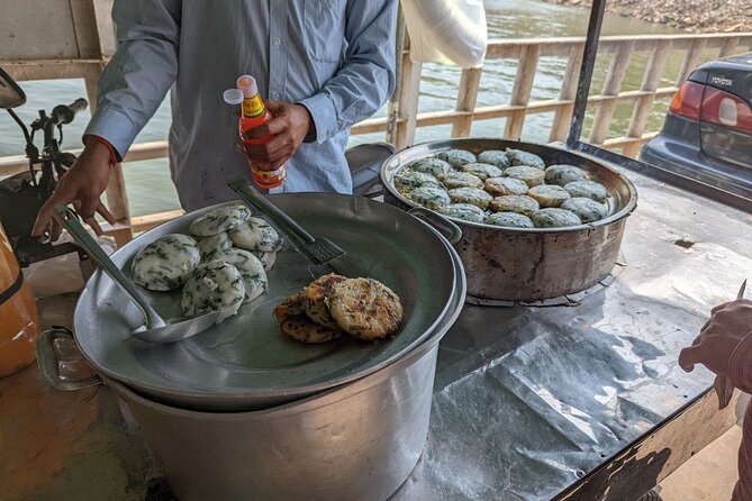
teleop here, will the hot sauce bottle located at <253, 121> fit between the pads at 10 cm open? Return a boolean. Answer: true
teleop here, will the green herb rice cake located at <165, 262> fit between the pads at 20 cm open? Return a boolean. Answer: true
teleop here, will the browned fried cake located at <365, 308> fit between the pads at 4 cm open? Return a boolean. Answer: false
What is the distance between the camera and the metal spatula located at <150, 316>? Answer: 79.7 cm
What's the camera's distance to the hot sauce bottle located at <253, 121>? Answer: 98.7 cm
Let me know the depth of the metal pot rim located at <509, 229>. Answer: 117.4 cm
